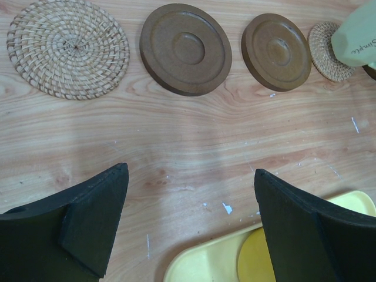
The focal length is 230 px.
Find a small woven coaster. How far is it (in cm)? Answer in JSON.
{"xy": [324, 52], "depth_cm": 34.5}
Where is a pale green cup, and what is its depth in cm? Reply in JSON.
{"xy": [354, 34], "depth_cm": 29.7}
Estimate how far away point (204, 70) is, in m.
0.264
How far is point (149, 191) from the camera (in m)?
0.231
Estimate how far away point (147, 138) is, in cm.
23.9
